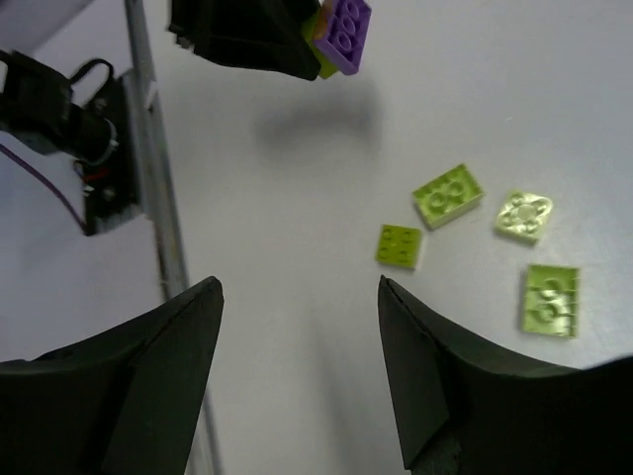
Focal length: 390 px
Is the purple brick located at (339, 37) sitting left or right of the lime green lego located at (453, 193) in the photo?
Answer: left
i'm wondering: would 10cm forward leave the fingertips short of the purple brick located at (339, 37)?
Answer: yes
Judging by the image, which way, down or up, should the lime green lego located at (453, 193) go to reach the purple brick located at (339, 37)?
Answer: up
